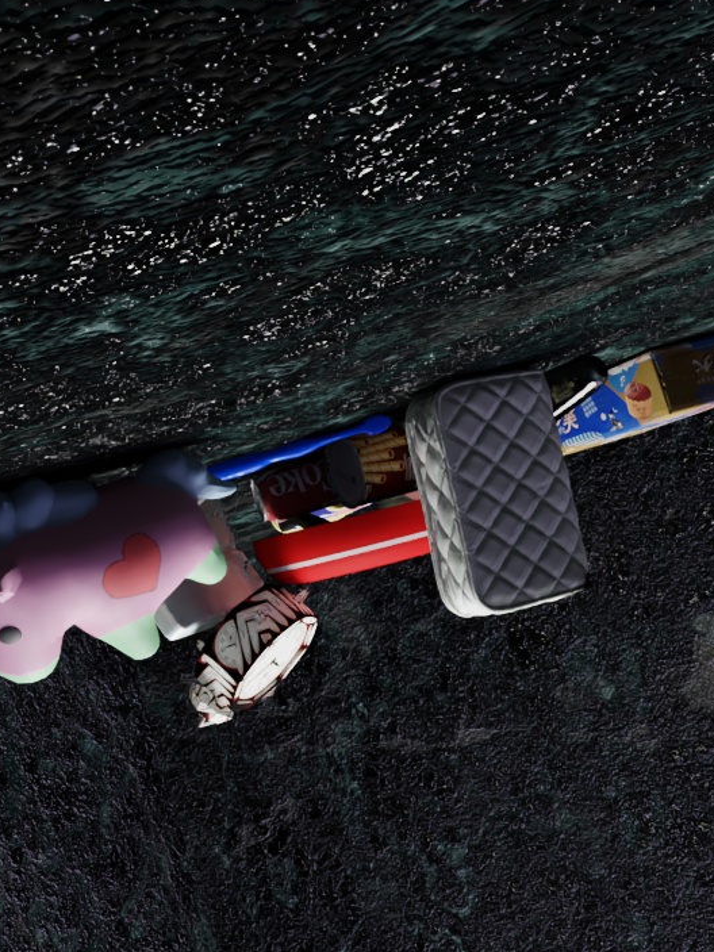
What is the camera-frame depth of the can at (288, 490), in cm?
122.3
